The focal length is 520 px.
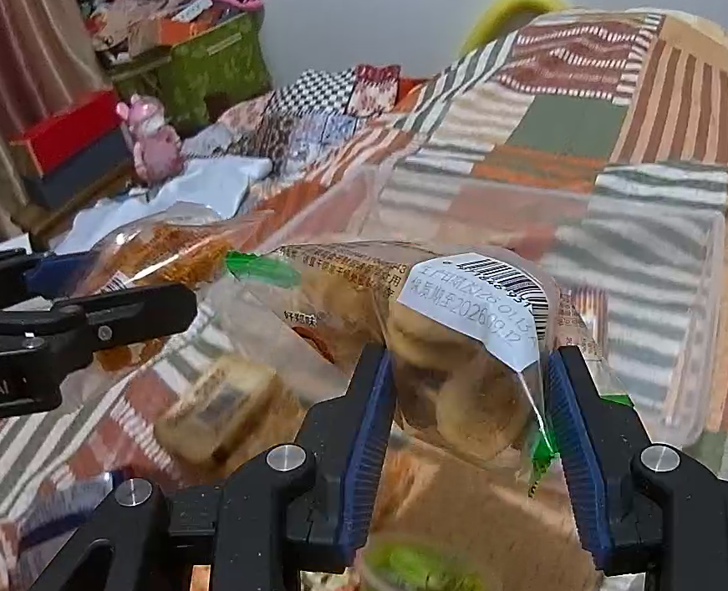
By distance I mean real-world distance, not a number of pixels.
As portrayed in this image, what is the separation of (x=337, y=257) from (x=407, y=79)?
101.9 centimetres

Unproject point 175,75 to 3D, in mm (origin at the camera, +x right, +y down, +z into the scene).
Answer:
(-638, -675, 1484)

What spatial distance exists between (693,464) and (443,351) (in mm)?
57

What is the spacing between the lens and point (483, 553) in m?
0.21

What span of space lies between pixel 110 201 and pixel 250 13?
1.08 meters

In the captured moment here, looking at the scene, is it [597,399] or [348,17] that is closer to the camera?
[597,399]

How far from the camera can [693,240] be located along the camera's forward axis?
0.33 m

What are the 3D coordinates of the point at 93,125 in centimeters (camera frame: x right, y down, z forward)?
(-67.7, -37.9, 108.5)

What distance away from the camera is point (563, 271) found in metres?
0.35

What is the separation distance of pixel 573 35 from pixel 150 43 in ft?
4.37

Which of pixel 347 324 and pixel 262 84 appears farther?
pixel 262 84

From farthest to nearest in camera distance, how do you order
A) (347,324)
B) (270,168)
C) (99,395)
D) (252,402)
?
(270,168) → (99,395) → (252,402) → (347,324)

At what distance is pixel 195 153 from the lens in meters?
1.11

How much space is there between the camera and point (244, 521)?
2.74 inches

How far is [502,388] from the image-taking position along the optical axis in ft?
0.34

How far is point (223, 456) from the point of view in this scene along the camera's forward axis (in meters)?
0.25

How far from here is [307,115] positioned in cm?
109.0

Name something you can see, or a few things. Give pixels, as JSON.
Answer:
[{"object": "clear plastic bin", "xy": [691, 350]}]
